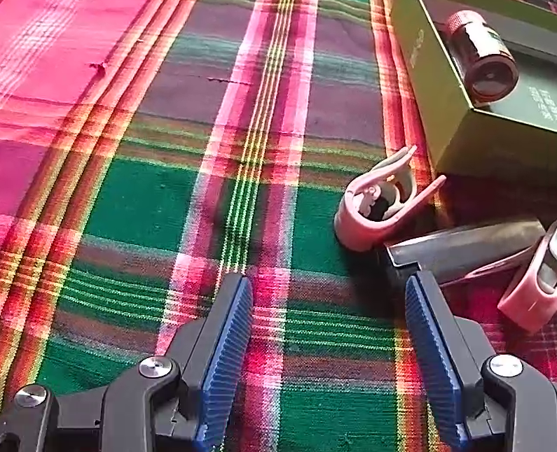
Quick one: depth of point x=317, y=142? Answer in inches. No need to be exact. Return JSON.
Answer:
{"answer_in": 7}
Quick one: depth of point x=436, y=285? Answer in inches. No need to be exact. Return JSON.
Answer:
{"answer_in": 4}
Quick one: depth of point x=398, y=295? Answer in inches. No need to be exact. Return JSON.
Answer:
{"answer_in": 6}
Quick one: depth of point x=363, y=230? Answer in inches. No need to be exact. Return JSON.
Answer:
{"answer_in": 6}
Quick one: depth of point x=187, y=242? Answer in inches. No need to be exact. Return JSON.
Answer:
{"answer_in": 6}
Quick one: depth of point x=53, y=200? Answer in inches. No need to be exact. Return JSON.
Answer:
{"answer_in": 6}
